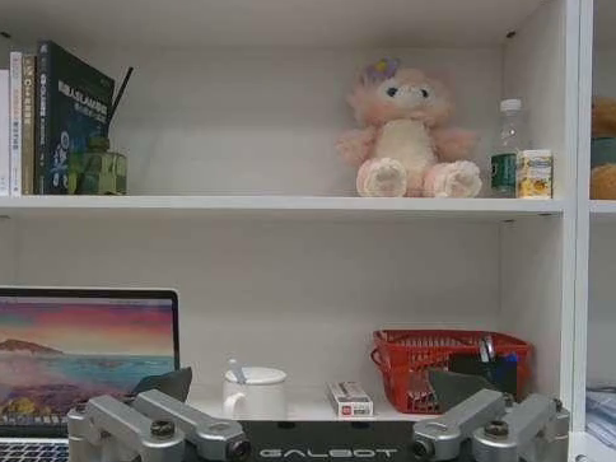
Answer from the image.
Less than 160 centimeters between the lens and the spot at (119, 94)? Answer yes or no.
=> Yes.
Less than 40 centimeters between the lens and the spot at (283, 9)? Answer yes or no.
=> No.
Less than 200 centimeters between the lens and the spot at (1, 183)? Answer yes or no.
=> Yes.
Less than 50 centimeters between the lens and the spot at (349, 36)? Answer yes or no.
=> No.
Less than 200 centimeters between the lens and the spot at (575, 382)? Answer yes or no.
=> Yes.
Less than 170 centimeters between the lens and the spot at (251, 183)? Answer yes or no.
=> Yes.
